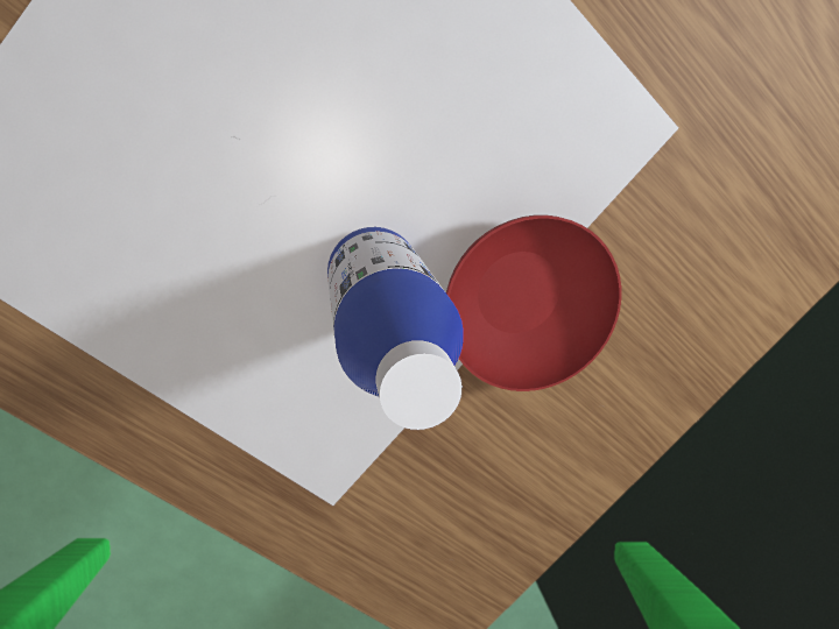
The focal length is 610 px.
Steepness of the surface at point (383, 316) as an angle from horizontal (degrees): 66
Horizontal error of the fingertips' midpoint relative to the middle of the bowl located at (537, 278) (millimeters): 124
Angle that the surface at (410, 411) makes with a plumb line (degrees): 90
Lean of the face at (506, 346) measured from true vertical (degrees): 59
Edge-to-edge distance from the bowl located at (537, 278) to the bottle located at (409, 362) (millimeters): 12
